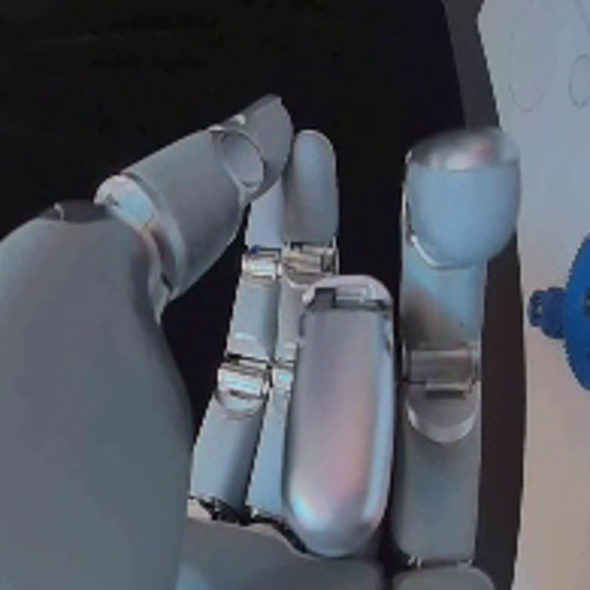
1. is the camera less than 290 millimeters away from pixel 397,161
nope
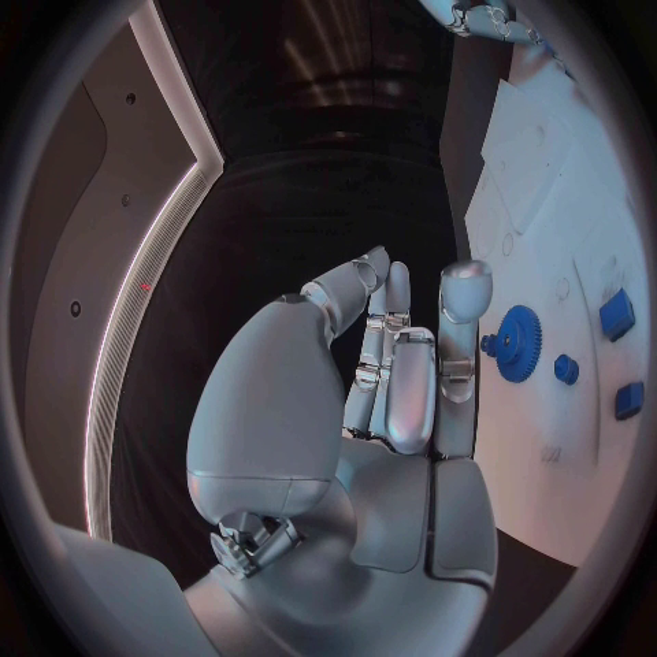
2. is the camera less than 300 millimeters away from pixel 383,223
nope
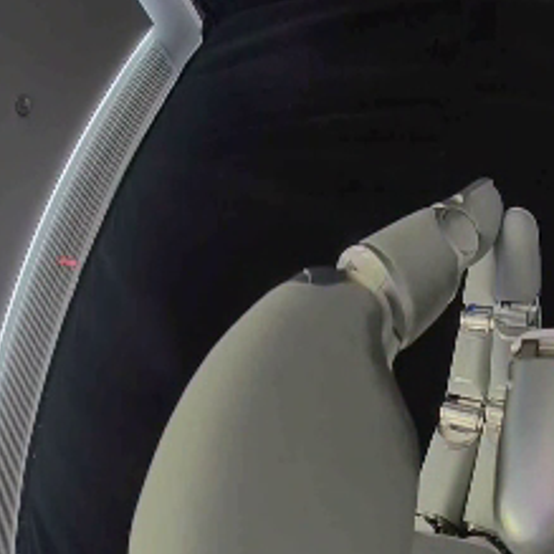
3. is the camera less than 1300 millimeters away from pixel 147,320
yep
